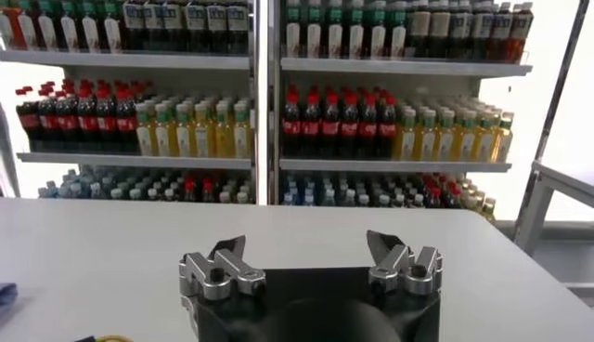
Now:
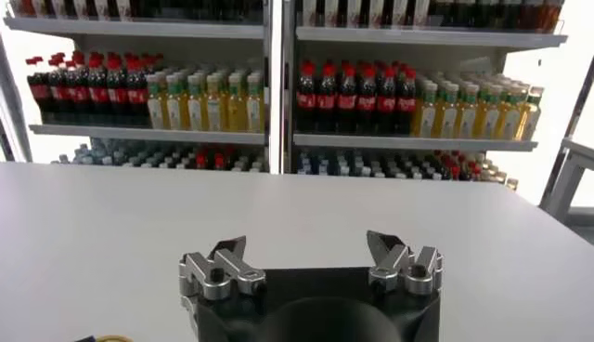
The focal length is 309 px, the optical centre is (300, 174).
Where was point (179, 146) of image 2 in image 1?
[168, 171]
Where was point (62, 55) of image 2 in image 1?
[52, 84]
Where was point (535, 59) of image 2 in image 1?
[505, 86]
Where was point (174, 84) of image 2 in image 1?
[163, 112]
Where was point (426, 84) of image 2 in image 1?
[405, 110]
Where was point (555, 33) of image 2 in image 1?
[521, 64]
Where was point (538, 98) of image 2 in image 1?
[509, 122]
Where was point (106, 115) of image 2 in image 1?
[95, 143]
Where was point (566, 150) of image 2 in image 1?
[537, 172]
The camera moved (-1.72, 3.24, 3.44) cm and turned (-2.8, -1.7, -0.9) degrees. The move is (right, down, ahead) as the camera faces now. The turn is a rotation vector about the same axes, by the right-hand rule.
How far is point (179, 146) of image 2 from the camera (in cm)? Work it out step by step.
Match in image 1: (168, 171)
Lens distortion: small
Corrected for the turn = (168, 171) rotated by (2.8, 1.7, 0.9) degrees = (179, 154)
Shift in y = 154 − 146 = 8 px, too small to triangulate
Estimated depth ≈ 139.6 cm
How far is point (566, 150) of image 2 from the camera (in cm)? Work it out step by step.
Match in image 1: (537, 172)
Lens distortion: small
Corrected for the turn = (537, 172) rotated by (2.8, 1.7, 0.9) degrees = (552, 161)
Shift in x = 552 − 566 = -14 px
Pixels from centre = 552 − 300 = 252 px
Depth = (focal length × move right − pixels from centre × move ahead) / shift = (309 × (-1.72) − 252 × 3.44) / (-14) = (-531.48 − 866.88) / (-14) = -1398.36 / (-14) = 99.9 cm
